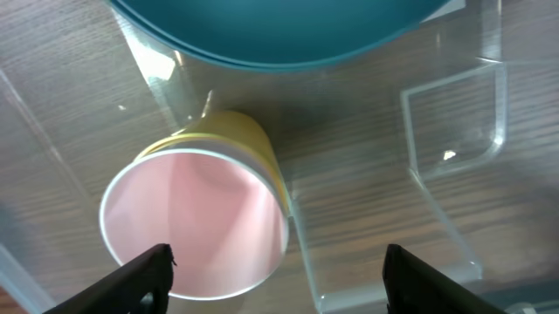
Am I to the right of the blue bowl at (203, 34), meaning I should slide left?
yes
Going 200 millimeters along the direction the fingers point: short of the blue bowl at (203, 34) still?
no
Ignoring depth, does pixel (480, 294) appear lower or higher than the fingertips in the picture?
lower
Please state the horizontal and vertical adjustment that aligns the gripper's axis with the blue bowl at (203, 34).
left by 42 millimeters / up by 65 millimeters
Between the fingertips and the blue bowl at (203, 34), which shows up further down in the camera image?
the fingertips
